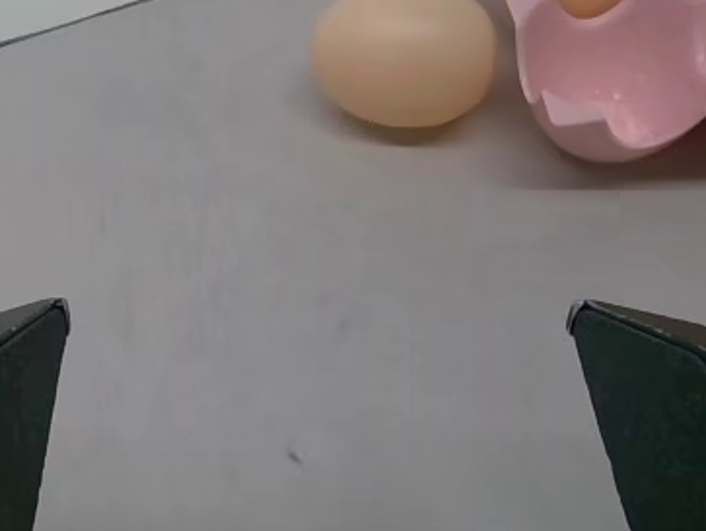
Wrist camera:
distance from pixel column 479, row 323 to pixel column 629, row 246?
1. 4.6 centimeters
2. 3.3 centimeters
1

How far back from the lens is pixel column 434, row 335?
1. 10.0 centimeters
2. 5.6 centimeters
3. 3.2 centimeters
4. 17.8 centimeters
4

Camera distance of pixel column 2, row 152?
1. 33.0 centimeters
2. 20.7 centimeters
2

